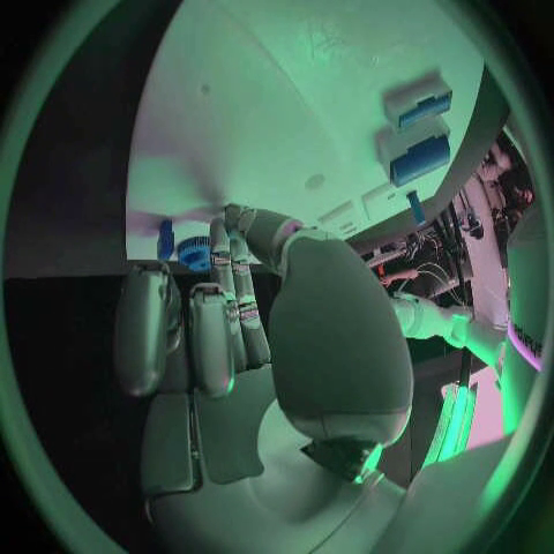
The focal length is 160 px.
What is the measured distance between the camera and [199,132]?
6.8cm

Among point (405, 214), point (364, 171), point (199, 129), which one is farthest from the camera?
point (405, 214)

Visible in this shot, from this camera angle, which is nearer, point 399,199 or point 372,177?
point 372,177

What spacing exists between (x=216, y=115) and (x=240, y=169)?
0.132 feet

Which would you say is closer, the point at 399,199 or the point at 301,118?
the point at 301,118

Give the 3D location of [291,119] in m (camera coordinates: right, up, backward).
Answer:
(0.011, 0.078, -0.076)

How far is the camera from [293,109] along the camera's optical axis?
70mm

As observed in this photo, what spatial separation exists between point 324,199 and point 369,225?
0.659 ft

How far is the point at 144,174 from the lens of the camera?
7.5 cm

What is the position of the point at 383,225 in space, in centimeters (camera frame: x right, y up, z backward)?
(27.0, 10.0, -31.5)

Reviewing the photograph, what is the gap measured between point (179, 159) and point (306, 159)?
93 millimetres

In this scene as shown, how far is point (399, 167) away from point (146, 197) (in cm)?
20.4

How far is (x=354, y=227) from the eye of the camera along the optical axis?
0.853ft

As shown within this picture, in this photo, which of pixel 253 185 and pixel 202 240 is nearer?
pixel 253 185

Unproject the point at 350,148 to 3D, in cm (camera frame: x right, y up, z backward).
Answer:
(6.4, 8.5, -10.2)

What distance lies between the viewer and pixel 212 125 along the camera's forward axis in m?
0.068

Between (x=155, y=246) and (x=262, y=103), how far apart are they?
0.160 metres

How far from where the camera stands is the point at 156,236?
0.133 meters

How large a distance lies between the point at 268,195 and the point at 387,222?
31.7 centimetres

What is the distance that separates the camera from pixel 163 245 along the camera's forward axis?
11.6 centimetres

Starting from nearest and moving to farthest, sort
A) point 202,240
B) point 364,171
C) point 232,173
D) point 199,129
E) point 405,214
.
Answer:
point 199,129 < point 232,173 < point 364,171 < point 202,240 < point 405,214

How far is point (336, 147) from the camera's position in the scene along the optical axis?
0.100 metres

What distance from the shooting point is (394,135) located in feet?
0.272
